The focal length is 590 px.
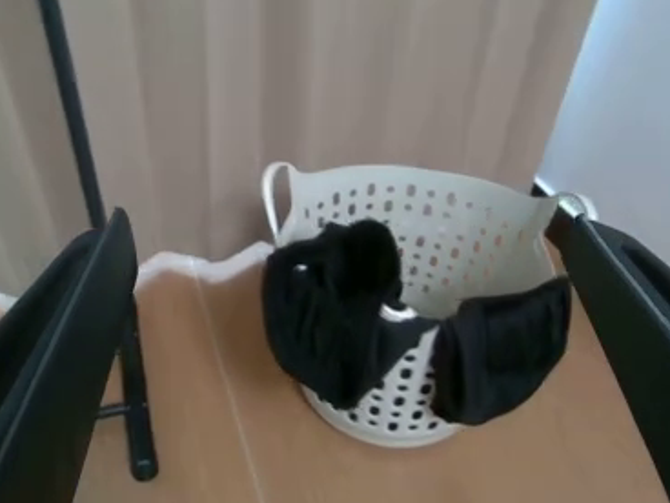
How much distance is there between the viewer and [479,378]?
2.437 feet

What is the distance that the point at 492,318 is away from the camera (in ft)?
2.428

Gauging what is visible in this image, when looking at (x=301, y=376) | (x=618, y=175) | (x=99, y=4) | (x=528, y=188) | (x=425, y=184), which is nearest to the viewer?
(x=301, y=376)

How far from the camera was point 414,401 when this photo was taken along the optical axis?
0.853 m

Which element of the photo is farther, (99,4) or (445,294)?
(445,294)

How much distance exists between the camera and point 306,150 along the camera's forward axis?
3.786 feet

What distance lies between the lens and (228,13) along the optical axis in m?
0.961

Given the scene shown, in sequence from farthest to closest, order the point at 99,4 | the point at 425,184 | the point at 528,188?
the point at 528,188
the point at 425,184
the point at 99,4

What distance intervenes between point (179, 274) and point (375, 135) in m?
0.506

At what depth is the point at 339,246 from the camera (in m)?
0.767

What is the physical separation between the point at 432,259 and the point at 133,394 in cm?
58.1

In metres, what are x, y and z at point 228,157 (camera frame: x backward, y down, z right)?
(-1.117, -0.177, -0.201)

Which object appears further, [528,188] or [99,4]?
[528,188]

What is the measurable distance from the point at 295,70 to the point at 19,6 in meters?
0.445

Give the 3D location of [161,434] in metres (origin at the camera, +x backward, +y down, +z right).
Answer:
(-0.948, 0.300, -0.284)

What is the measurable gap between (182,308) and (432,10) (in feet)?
2.422

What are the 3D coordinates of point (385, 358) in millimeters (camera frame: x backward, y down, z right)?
(-676, 122, 57)

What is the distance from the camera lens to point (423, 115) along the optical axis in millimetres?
1236

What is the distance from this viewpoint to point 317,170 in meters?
1.195

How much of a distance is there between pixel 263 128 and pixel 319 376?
599 mm

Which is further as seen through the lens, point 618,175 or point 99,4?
point 618,175

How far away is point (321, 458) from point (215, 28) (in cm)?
71.3

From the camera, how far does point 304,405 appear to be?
101.6 centimetres
